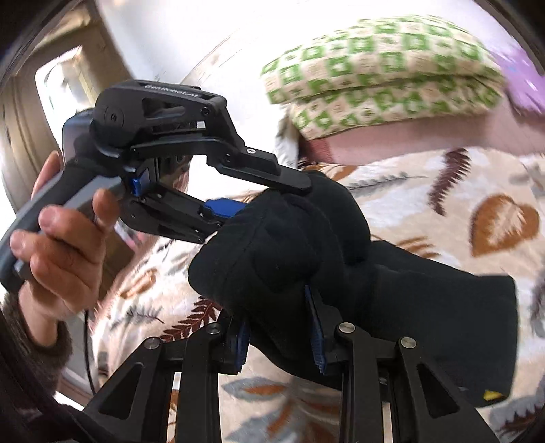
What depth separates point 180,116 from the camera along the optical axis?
0.084 m

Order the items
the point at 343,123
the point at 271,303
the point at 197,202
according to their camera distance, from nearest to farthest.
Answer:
1. the point at 271,303
2. the point at 197,202
3. the point at 343,123

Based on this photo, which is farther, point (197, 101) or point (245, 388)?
point (245, 388)

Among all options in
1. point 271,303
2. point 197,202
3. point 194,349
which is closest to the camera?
point 194,349

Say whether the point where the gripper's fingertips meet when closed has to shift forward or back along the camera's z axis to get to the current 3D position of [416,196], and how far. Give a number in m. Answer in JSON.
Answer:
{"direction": "forward", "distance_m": 0.152}

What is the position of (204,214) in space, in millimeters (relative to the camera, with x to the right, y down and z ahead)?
(-51, -14, 137)

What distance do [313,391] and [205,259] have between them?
165 mm

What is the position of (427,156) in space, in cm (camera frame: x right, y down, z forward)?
(31.3, -16.4, 33.4)

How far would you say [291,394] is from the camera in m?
0.158

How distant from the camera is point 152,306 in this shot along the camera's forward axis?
1.174ft

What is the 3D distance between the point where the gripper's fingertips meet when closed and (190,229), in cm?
7.8

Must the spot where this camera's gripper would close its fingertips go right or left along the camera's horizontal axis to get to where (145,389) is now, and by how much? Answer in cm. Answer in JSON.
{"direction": "left", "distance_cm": 4.0}

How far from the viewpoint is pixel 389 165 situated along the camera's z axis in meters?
0.387

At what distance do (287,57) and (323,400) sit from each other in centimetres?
51.1

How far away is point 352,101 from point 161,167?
37.2 cm

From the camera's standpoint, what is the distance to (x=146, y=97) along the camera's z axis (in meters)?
0.072

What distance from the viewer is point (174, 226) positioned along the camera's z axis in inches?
5.56

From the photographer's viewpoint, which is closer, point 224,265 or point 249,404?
point 224,265

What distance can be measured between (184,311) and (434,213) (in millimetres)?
418

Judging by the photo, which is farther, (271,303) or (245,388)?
(245,388)

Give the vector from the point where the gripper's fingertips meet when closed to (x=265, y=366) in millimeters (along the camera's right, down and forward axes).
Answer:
(-14, 105, 64)

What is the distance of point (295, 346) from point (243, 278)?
50 mm

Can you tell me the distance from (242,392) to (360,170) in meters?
0.457

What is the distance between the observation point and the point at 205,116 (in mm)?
85

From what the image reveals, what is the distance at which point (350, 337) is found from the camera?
67mm

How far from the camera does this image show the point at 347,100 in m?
0.333

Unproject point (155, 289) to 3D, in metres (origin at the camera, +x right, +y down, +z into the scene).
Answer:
(-0.275, 0.123, 0.402)
